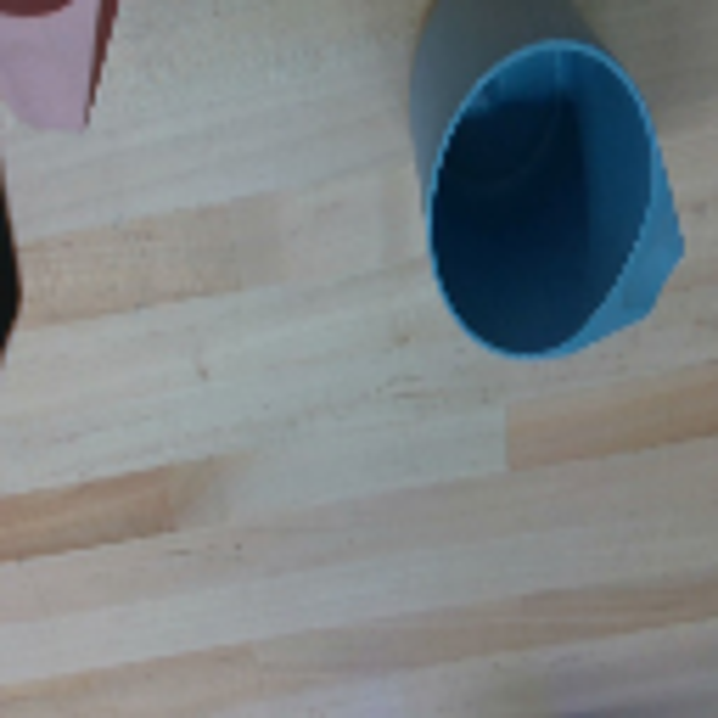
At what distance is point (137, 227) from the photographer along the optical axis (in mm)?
341

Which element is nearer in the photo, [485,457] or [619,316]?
[619,316]

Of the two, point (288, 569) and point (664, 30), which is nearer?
point (664, 30)

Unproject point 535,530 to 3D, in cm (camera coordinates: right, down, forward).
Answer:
(10.5, 7.8, 41.7)

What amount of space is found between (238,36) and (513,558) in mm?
274

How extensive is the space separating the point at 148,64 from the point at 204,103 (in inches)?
1.05

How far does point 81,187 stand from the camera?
1.092 feet

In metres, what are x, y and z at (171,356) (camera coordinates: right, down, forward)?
(-0.100, 0.000, 0.369)

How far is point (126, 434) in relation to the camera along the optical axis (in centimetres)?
38.8

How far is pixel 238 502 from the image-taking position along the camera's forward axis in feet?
1.336

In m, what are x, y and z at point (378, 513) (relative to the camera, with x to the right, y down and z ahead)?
(0.011, 0.070, 0.411)

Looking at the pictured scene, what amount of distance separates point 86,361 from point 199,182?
3.98 inches

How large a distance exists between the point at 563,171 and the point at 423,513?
0.174 meters

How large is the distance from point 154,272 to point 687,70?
261 mm

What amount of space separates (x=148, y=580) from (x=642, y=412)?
11.82 inches

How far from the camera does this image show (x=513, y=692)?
1.540ft

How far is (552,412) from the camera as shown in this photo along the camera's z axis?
384 mm

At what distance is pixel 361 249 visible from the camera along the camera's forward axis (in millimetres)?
346

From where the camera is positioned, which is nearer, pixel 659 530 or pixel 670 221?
pixel 670 221

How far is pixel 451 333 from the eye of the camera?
0.365 m

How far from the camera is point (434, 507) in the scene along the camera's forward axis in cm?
41.0
